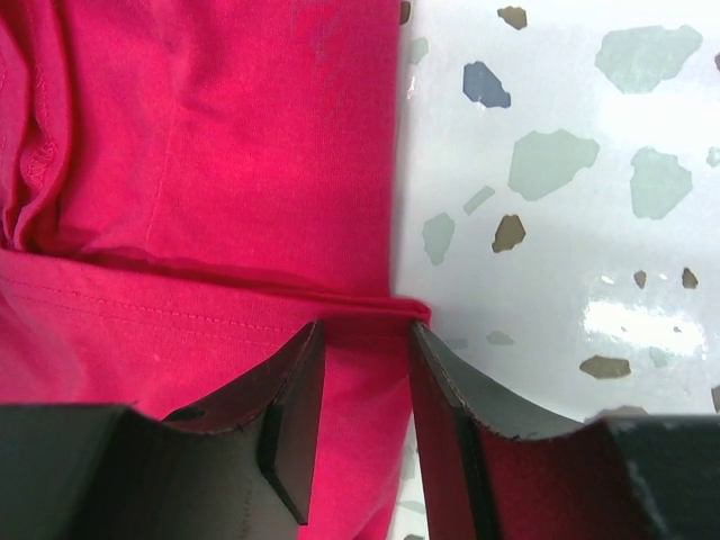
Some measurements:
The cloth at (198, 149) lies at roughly 5.6 in from the camera.
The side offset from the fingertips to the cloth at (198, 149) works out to 2.1 in left.
